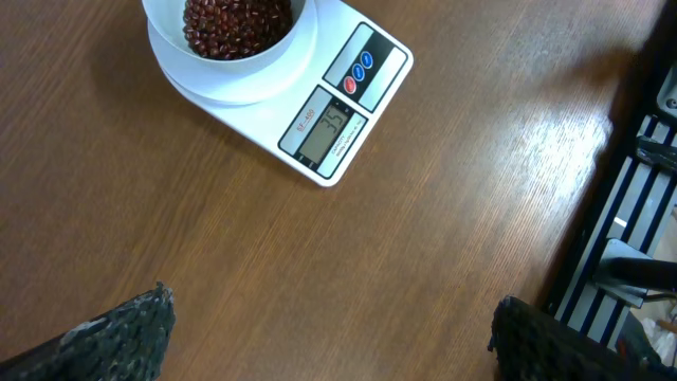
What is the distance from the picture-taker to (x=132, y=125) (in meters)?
0.317

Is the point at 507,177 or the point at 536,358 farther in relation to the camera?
the point at 507,177

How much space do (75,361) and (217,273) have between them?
0.847 feet

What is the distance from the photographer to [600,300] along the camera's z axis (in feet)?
1.010

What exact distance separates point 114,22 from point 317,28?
0.197 metres

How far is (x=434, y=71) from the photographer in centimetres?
33.9

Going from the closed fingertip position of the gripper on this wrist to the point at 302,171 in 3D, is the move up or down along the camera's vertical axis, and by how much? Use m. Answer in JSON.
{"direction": "up", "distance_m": 0.051}

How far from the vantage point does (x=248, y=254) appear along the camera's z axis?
31.1 centimetres

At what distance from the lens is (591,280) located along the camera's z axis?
30.7 cm

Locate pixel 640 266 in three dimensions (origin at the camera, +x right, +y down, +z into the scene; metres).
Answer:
(0.254, 0.063, 0.286)

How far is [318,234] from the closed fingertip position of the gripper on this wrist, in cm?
22.2

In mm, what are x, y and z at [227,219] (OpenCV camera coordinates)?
(-101, 26, 313)

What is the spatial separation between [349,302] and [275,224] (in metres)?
0.097

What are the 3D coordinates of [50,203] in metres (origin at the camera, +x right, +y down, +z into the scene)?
(-0.260, 0.011, 0.306)

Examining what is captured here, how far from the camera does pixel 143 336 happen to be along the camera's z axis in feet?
0.264

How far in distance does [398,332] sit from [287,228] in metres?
0.139

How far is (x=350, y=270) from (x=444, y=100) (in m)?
0.188

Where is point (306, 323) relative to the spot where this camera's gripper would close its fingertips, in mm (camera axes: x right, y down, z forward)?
(-29, 85, 213)

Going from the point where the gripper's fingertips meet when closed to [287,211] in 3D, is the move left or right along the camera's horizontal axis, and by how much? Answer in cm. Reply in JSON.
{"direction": "left", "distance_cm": 4.7}

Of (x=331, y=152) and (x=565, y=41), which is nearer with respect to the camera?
(x=331, y=152)

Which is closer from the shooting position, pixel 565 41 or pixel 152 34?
pixel 152 34

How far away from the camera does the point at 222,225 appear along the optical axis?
0.312 meters

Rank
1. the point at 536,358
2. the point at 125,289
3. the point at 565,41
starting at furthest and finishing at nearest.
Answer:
the point at 565,41, the point at 125,289, the point at 536,358

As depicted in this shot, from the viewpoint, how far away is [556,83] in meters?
0.346

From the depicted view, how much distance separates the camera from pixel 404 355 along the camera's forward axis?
0.310 metres

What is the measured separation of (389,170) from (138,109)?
24.3 cm

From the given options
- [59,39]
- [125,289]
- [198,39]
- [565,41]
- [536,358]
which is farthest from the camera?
[565,41]
